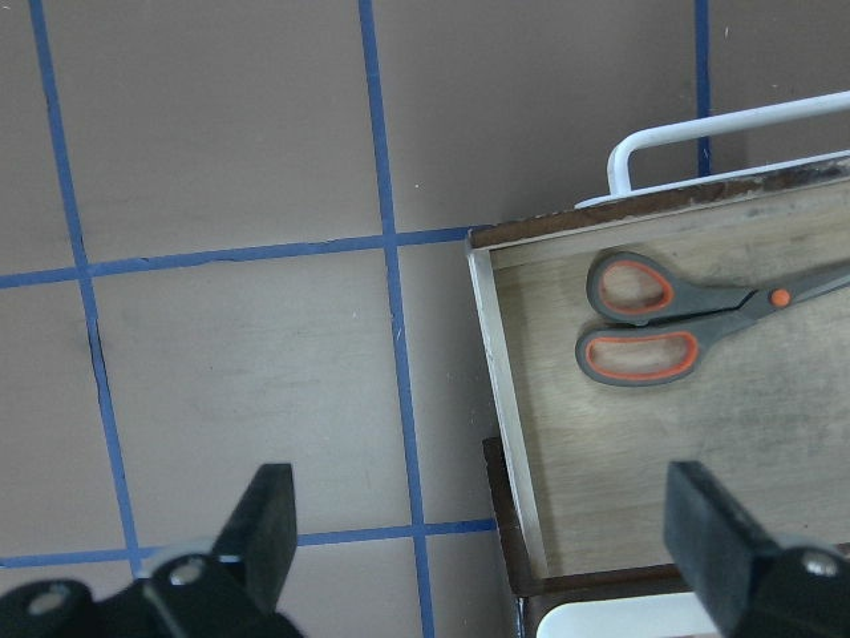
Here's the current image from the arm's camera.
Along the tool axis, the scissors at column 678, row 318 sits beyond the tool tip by 20.4 centimetres.
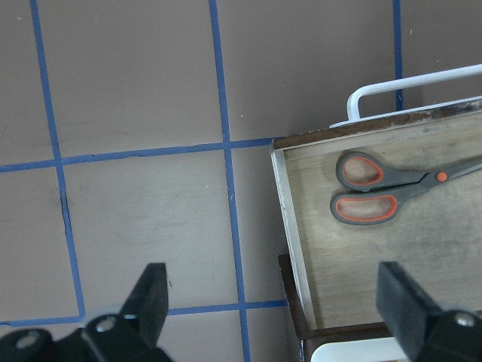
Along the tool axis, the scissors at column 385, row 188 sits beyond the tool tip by 21.6 centimetres.
